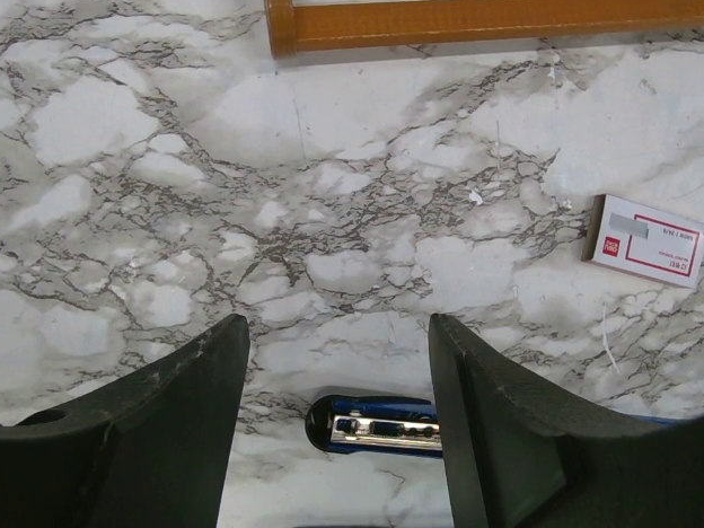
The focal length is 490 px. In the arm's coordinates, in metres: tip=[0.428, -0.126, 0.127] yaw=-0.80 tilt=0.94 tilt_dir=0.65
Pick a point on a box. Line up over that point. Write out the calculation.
Box: pixel (647, 243)
Spot straight below the gripper: (314, 309)
Gap right in the image ≈ 0.187 m
Gap up in the image ≈ 0.036 m
Image right, in the arm's axes = (cos(yaw), sin(yaw)) = (cos(-0.80), sin(-0.80)) = (0.697, -0.717)
Image up, in the arm's axes = (-sin(yaw), cos(yaw)) = (0.717, 0.697)
Move = gap right × image right + gap up × image up = 0.187 × (0.697, -0.717) + 0.036 × (0.717, 0.697) = (0.156, -0.109) m
Target = tip + move = (0.428, -0.126) + (0.156, -0.109) = (0.584, -0.235) m
Distance to move = √(0.156² + (-0.109)²) = 0.190 m
Already lined up (within 0.02 m)? 0.190 ≥ 0.02, so no
